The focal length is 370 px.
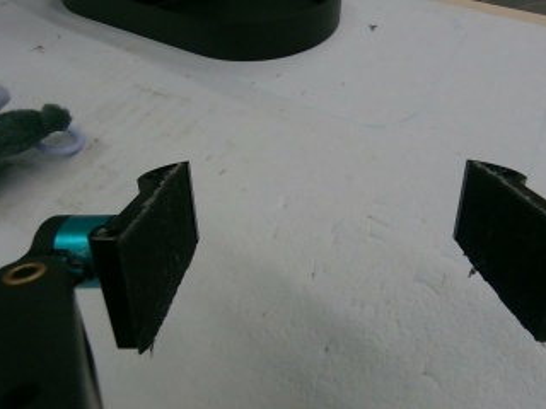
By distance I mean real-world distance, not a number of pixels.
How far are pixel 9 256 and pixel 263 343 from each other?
0.129 metres

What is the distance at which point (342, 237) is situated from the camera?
0.575ft

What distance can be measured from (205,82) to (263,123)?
0.065 m

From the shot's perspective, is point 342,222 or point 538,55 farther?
point 538,55

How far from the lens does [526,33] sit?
0.953ft

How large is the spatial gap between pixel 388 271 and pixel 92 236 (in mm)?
125

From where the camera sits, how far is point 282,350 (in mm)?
144

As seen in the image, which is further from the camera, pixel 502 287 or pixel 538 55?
pixel 538 55

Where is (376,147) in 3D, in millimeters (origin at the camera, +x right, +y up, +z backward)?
(61, 33, -214)

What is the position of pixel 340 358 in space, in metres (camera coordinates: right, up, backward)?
(0.026, -0.059, -0.140)

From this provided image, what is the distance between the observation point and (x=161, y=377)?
141mm

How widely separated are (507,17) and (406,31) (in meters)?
0.095

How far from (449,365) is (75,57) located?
33.0cm

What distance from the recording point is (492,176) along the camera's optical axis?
9.0cm

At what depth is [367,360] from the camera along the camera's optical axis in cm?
13.8

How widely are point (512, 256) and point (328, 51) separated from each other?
0.243 meters

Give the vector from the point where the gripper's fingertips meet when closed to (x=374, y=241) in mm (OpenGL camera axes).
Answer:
(32, -11, -61)

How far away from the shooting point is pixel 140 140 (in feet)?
0.757

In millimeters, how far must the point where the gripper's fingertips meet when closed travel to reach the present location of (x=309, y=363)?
61

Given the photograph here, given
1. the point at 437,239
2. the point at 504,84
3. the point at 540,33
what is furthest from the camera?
the point at 540,33

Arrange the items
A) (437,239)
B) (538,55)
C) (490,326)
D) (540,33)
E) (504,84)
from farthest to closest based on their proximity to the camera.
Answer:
(540,33) → (538,55) → (504,84) → (437,239) → (490,326)

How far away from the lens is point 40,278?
0.224 ft

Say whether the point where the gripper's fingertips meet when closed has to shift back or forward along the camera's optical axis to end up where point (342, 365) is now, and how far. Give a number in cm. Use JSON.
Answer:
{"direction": "forward", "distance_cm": 2.7}

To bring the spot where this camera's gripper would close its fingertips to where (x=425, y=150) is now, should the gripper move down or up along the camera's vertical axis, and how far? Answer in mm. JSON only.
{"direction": "up", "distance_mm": 38}

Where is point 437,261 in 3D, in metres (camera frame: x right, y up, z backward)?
(0.075, -0.026, -0.163)

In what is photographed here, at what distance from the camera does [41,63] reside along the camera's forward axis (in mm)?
299
